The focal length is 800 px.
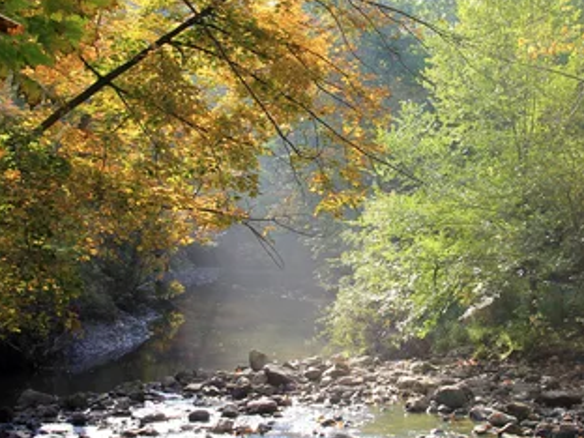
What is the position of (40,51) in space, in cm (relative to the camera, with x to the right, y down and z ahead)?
(-82, -55, 262)

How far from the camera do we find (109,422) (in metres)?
12.5

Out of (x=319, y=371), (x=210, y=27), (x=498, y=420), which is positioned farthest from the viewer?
(x=319, y=371)

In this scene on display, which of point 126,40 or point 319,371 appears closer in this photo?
point 126,40

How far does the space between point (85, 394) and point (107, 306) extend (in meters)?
7.68

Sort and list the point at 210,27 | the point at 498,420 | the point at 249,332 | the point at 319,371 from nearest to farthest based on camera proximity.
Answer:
the point at 210,27, the point at 498,420, the point at 319,371, the point at 249,332

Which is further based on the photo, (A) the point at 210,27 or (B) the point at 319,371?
(B) the point at 319,371

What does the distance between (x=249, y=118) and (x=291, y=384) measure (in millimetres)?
8577

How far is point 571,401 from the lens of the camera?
1278 cm

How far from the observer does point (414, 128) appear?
18761 mm

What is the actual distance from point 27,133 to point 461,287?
1174 centimetres

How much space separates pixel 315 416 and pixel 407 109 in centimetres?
868

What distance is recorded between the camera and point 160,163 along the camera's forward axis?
8621mm

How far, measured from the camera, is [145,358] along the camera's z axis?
19759 millimetres

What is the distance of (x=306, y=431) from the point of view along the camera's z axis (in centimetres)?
1195

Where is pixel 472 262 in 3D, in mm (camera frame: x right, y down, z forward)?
(3843, 929, 16985)

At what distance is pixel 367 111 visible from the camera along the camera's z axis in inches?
312

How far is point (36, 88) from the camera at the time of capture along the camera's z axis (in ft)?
9.47

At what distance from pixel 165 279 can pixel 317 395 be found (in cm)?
1657

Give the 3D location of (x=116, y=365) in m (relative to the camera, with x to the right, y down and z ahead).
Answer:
(-3.98, 3.34, 18.58)

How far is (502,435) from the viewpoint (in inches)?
444

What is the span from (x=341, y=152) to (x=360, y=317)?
41.7 ft
